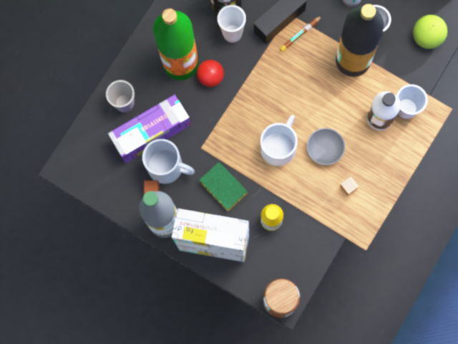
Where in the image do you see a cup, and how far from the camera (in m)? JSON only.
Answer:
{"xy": [411, 101], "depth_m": 2.188}

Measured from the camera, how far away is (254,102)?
2.20 meters

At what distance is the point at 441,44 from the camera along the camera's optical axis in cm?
218.6

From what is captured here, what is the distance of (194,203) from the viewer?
7.070 ft

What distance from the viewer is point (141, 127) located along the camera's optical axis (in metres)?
2.13

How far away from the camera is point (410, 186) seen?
295.8 centimetres

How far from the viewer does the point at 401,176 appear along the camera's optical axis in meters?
2.15

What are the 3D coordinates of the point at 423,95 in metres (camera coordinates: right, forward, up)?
(0.462, 2.126, 0.181)

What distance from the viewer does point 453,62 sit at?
3048mm

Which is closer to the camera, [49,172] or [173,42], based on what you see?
[173,42]

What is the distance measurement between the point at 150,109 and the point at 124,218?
26.9 centimetres

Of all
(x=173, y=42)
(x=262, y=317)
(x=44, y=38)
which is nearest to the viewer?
(x=173, y=42)

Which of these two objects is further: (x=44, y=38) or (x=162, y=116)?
(x=44, y=38)

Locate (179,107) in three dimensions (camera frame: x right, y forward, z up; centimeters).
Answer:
(-11.7, 213.5, 15.3)

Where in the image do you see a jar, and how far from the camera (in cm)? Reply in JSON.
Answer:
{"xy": [281, 298], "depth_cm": 198.0}

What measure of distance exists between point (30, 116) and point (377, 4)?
1340 millimetres

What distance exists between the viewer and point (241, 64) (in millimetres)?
2228

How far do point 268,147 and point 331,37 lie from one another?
327 mm

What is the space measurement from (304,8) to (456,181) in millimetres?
1014
